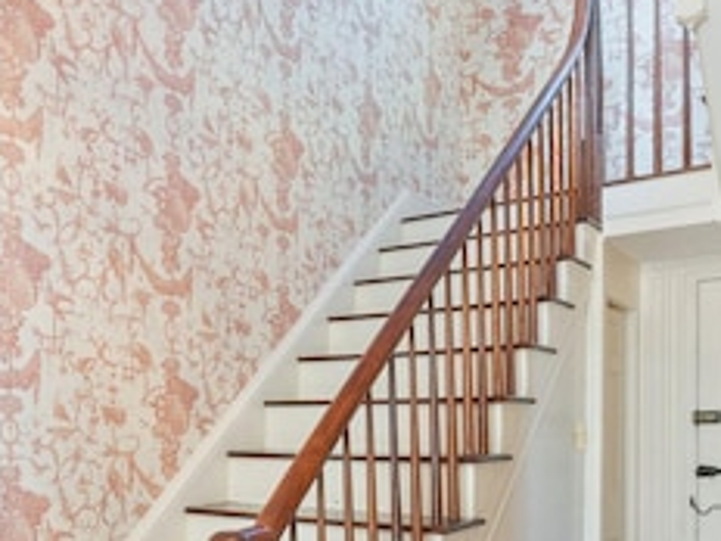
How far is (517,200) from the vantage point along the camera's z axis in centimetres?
343

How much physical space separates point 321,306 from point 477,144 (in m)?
2.15

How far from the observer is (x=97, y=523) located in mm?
2463

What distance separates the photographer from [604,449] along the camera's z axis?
4254 mm

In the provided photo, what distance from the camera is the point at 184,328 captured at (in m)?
2.96

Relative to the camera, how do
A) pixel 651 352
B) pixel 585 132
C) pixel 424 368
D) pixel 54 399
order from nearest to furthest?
pixel 54 399 < pixel 424 368 < pixel 585 132 < pixel 651 352

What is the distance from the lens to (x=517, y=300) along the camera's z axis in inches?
133

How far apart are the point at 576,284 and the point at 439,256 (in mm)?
1288

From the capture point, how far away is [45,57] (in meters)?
2.47

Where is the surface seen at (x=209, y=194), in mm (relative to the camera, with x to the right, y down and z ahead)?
(-538, -264, 3177)

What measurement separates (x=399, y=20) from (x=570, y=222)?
5.41 ft

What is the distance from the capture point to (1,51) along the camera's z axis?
2328mm

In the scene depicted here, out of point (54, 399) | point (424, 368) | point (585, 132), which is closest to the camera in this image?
point (54, 399)

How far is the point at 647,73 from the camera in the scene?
5429mm

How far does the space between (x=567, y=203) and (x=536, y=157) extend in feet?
0.91

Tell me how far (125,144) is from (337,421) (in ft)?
4.11

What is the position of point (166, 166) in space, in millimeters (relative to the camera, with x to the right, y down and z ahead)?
(-642, -341, 2949)

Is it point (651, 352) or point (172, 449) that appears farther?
point (651, 352)

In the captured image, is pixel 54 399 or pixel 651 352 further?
pixel 651 352

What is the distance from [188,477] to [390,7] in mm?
2822

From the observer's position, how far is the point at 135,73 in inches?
112

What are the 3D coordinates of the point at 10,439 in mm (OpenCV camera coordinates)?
(-911, 435, 2185)
